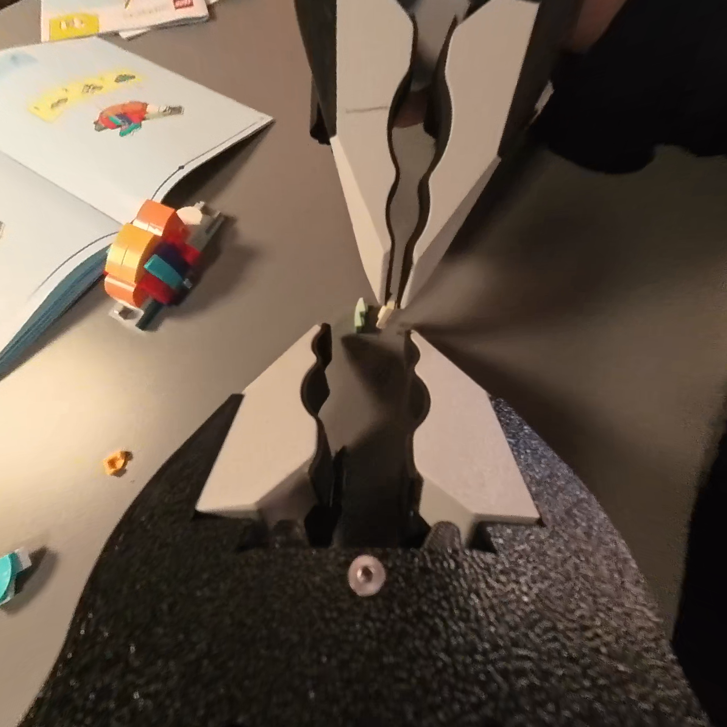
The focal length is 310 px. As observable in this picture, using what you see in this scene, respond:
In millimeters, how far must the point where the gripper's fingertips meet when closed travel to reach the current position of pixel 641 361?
145

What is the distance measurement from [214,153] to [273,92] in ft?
0.267

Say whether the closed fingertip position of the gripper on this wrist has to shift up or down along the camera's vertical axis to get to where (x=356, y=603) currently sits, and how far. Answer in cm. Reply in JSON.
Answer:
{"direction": "down", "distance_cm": 5.2}

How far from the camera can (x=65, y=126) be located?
7.31 inches

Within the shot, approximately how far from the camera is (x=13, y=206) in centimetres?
16.7

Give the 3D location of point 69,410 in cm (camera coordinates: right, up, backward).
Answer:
(-13.9, -2.2, -14.4)

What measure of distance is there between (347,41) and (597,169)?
194 mm

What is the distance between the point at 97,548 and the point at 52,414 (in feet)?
0.217

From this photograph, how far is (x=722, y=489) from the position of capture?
132 millimetres

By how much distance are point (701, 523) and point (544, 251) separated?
14.9 cm

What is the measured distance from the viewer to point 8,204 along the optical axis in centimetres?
16.7

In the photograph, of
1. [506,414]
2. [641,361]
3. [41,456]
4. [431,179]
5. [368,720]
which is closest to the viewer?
[368,720]

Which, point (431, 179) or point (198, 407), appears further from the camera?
point (198, 407)

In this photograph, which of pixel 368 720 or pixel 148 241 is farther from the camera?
pixel 148 241

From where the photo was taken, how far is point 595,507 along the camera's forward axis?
0.064 metres

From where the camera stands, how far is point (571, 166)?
20.4 cm

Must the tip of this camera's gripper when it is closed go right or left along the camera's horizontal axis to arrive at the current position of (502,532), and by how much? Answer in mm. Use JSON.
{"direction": "right", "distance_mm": 27}

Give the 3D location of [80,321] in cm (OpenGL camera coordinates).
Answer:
(-14.8, 2.2, -15.9)

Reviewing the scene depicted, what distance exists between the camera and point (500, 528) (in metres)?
0.060

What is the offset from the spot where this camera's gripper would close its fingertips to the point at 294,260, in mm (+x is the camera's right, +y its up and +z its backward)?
(-40, 44, -23)

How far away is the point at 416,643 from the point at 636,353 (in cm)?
18.5

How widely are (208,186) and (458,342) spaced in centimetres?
18.1

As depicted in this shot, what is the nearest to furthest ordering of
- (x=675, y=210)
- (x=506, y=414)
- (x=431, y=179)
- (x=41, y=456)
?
(x=506, y=414)
(x=431, y=179)
(x=41, y=456)
(x=675, y=210)

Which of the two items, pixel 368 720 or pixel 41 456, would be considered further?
pixel 41 456

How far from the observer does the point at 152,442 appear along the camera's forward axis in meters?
0.140

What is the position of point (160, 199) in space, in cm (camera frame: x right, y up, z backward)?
(-11.5, 9.3, -17.4)

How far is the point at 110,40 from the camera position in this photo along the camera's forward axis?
0.240 meters
